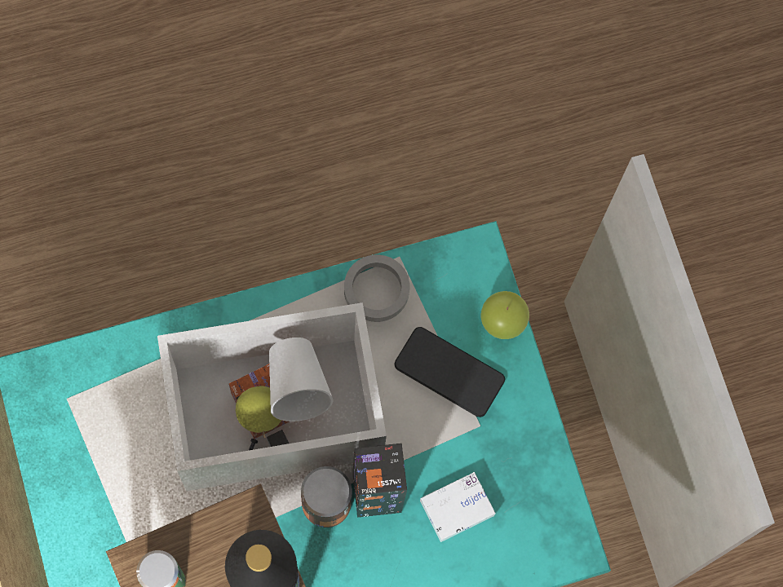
Prompt: Tell me how far it is between pixel [550, 202] and the can at [326, 496]. A rough figure will do.
Response: Looks like 4 ft.

Prompt: Let me know whether the phone at [449, 372] is farther from the camera than 3.8 ft. Reply YES or NO.
Response: YES

Prompt: how far is the block at [277, 439] from the phone at [449, 372] in real life
A rough figure will do.
Response: Roughly 1 ft.

Prompt: Camera distance of the can at [326, 496]? A rough figure will do.
Response: Close to 8 ft.

Prompt: Is the gap between the camera and pixel [353, 417] smaller than 6 ft? Reply YES or NO.
Response: NO

